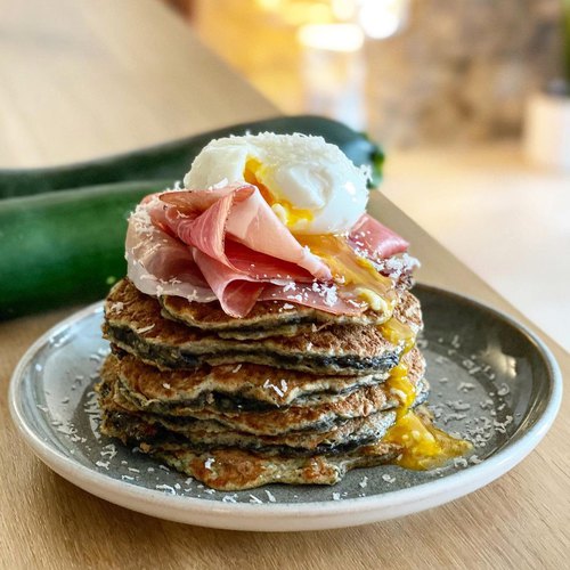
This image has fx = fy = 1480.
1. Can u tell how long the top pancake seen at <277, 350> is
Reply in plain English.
The actual length of the top pancake seen at <277, 350> is close to 10.7 cm.
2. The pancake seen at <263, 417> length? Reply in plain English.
Tip to tip, the pancake seen at <263, 417> measures about 10.4 cm.
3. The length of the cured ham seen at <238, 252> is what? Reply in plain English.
The length of the cured ham seen at <238, 252> is about 10.0 cm.
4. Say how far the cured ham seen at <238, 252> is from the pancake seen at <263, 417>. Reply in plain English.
Between the cured ham seen at <238, 252> and the pancake seen at <263, 417>, the distance is 6.1 cm.
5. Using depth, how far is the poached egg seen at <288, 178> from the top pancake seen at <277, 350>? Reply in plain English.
Going straight from the poached egg seen at <288, 178> to the top pancake seen at <277, 350> covers 6.5 cm.
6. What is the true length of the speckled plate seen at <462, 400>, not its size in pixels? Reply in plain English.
End to end, the speckled plate seen at <462, 400> spans about 20.3 cm.
